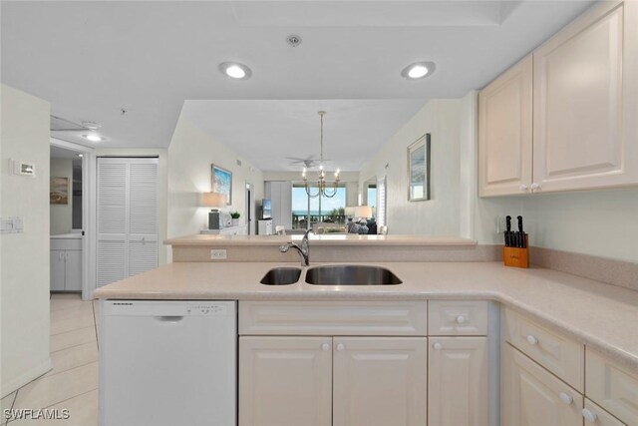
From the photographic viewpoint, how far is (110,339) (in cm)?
122

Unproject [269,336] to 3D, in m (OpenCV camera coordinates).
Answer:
(-0.23, 0.57, 1.23)

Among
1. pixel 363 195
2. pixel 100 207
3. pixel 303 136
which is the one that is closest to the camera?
pixel 100 207

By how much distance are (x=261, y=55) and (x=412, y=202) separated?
9.06 feet

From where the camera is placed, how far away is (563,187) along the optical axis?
1.21 metres

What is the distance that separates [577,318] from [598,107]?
2.73 ft

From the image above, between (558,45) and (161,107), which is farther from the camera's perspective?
(161,107)

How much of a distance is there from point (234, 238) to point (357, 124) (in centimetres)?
287

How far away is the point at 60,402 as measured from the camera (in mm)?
1750

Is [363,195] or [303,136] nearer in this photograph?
[303,136]

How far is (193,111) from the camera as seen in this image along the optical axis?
3.43m

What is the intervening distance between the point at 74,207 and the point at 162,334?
490cm

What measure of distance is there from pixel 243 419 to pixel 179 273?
83 cm

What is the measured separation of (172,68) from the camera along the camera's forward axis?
5.21 ft

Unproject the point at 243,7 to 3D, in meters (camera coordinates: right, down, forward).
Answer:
(-0.35, -0.95, 1.23)

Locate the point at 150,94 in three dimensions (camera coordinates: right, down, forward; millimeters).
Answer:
(-1229, -863, 1941)

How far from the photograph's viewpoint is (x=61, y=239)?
3770mm

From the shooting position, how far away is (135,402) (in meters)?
1.21

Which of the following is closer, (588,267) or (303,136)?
(588,267)

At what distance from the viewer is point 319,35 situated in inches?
51.3

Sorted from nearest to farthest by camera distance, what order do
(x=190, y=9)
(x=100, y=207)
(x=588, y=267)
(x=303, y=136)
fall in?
1. (x=190, y=9)
2. (x=588, y=267)
3. (x=100, y=207)
4. (x=303, y=136)

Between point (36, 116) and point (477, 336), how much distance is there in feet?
10.5

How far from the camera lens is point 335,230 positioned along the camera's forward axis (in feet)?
19.1
